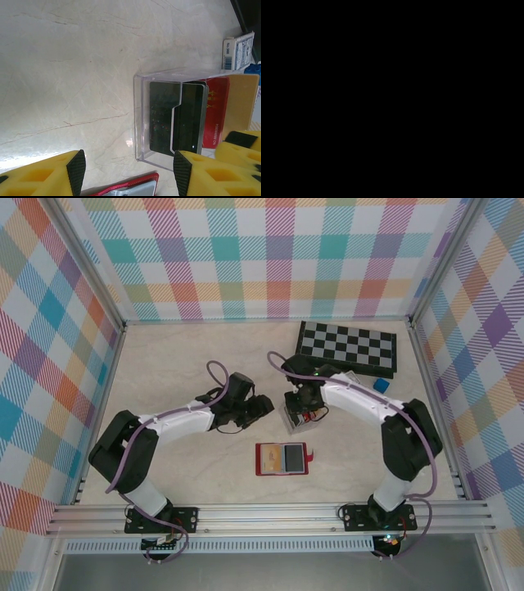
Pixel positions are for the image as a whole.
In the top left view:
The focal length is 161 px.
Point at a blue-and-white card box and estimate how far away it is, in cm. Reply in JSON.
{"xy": [237, 50], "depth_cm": 27.7}
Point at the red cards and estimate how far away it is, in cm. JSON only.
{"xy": [216, 110], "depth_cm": 17.6}
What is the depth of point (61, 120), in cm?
13.0
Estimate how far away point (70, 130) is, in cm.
13.7
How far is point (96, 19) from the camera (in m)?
0.13
